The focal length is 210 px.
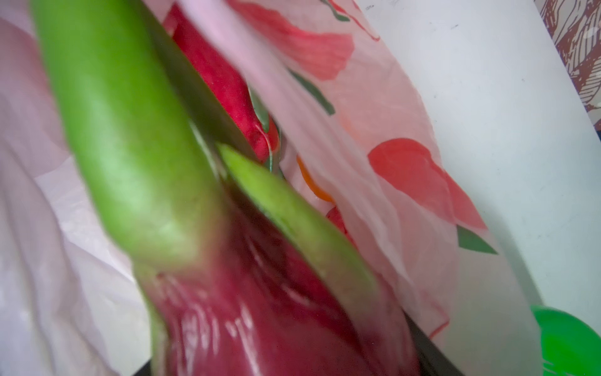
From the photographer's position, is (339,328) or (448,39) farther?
(448,39)

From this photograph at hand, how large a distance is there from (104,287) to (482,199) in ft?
1.266

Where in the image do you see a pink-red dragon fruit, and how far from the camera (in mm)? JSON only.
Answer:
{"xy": [260, 310], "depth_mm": 54}

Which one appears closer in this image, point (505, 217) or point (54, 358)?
point (54, 358)

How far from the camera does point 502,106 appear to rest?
0.888 feet

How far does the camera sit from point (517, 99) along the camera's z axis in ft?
0.909

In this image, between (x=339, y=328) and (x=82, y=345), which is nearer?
(x=339, y=328)

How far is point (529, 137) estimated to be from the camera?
0.901 feet

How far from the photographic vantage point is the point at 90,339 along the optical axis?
0.160 metres

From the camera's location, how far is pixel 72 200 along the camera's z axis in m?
0.170

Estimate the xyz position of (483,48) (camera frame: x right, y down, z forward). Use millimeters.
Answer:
(241, -167, 274)

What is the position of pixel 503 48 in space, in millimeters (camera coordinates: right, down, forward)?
(274, -171, 281)

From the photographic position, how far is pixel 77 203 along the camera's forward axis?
170 millimetres

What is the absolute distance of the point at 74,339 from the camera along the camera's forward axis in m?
0.157

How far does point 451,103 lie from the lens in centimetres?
25.5

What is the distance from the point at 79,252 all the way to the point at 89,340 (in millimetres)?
62

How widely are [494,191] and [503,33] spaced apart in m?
0.205

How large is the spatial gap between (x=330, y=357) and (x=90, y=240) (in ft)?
0.685
